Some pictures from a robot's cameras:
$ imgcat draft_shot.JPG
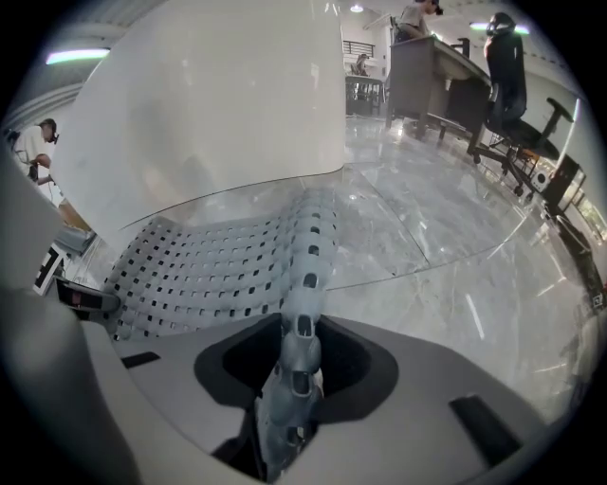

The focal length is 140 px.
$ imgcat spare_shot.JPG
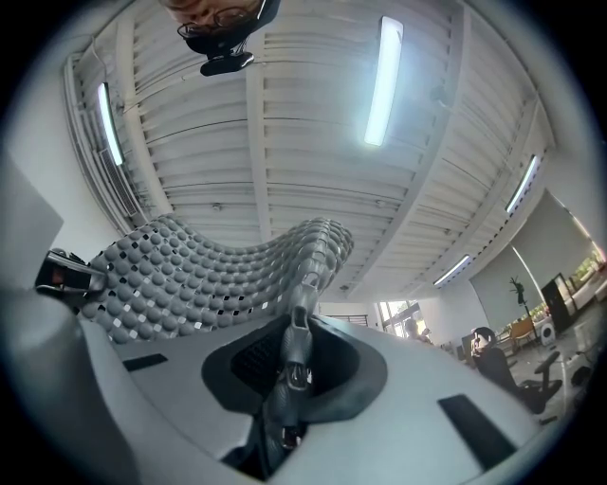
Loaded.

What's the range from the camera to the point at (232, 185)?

66.1 inches

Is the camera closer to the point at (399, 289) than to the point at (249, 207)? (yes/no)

No

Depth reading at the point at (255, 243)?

97.0 inches

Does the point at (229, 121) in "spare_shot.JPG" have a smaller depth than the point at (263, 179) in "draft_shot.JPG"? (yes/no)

No

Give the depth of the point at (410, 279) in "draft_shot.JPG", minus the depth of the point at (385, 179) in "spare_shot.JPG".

-52.7 inches

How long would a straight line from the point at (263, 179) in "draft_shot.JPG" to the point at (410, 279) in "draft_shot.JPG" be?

16.2 inches

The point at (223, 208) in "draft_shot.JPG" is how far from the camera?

13.2 inches

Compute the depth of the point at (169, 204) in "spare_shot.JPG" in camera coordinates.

71.5 inches

